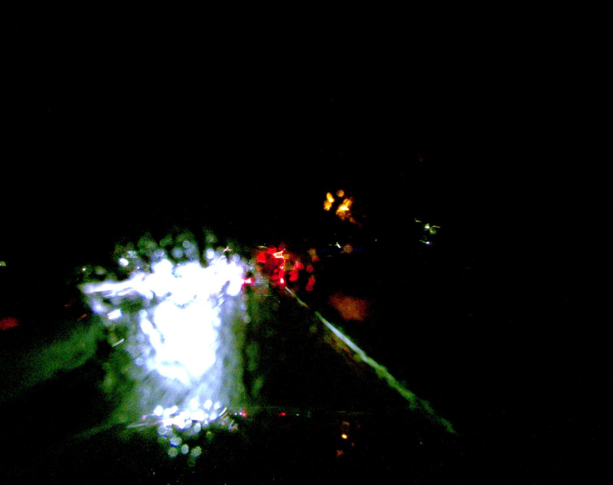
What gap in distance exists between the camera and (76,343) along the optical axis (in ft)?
13.9

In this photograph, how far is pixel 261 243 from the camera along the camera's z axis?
13778 mm

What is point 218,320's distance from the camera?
1001cm

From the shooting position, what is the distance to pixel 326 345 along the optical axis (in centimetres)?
724

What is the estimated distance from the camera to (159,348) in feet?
21.8

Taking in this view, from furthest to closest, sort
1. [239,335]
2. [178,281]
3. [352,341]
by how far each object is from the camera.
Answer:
[178,281] → [239,335] → [352,341]

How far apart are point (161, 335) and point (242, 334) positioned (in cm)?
184

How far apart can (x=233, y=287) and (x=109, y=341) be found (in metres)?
8.45

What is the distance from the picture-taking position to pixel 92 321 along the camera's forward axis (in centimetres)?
468

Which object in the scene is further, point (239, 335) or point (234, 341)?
point (239, 335)

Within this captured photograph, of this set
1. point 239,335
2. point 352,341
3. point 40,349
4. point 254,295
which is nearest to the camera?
point 40,349

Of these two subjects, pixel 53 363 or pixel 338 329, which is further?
pixel 338 329

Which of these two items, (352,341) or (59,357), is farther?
(352,341)

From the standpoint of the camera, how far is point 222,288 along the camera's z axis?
44.1ft

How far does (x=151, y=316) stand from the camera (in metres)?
10.9

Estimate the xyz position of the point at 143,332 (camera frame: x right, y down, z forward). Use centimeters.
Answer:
(-389, 211, 844)

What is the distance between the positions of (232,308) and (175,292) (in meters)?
5.28

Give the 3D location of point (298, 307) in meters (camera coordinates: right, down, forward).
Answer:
(-0.32, 2.33, 13.58)

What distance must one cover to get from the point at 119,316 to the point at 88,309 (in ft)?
2.80

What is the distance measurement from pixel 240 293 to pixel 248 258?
52.0 inches

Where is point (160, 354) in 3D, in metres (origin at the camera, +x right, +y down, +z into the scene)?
(-2.57, 1.94, 6.25)

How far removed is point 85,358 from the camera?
4387 mm

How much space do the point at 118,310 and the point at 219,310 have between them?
737 centimetres
